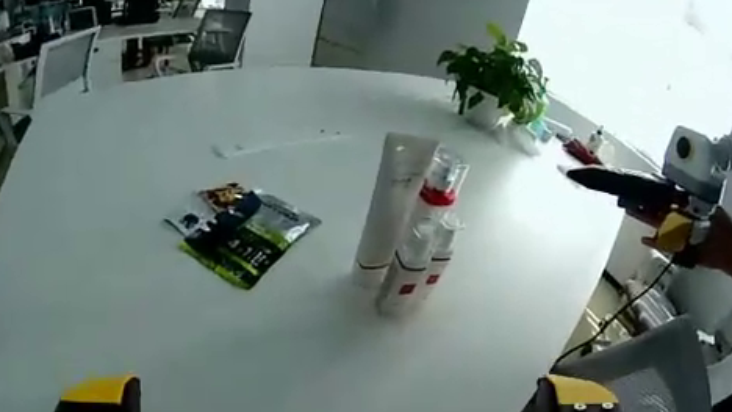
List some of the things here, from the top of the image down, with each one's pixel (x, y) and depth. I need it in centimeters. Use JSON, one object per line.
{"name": "gray mesh office chair", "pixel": [218, 41], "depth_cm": 183.1}
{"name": "green potted plant", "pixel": [491, 83], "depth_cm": 91.3}
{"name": "white squeeze tube", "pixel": [405, 160], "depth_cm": 28.7}
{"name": "green snack packet", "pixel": [241, 245], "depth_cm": 39.2}

